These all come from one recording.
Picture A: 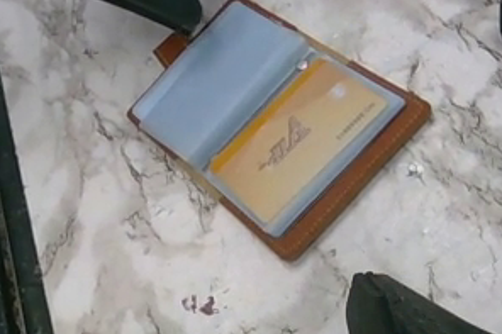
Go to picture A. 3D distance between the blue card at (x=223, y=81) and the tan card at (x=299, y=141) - 2.5 inches.
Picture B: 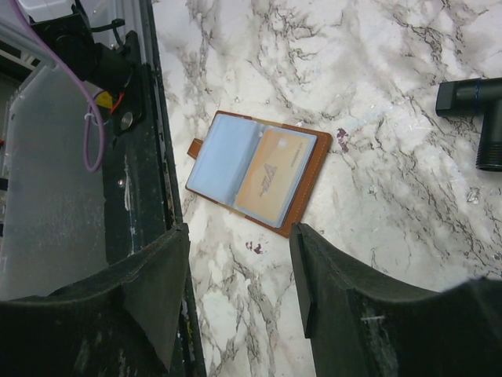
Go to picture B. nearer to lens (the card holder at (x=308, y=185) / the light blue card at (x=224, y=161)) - The card holder.
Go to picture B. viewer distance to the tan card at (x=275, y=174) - 11.9 inches.
